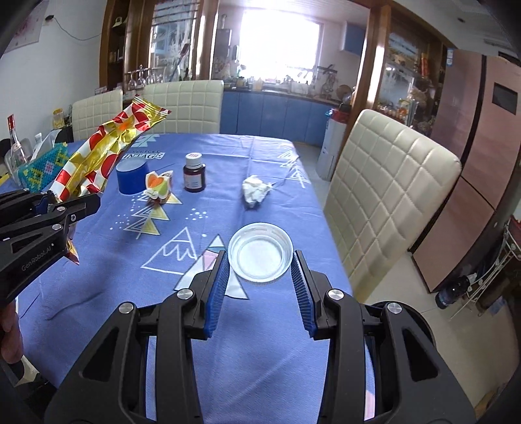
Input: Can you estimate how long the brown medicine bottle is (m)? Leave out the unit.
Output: 0.076
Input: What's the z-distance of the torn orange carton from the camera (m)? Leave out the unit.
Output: 0.320
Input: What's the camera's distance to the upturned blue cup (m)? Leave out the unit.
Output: 0.336
